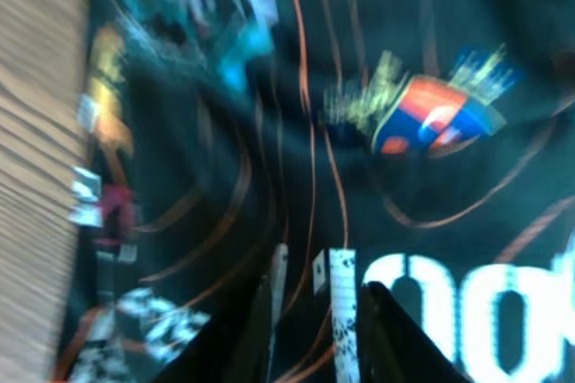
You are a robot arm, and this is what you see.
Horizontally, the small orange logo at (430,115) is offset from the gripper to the right.
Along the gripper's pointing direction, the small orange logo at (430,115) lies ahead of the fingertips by 0.097 m.
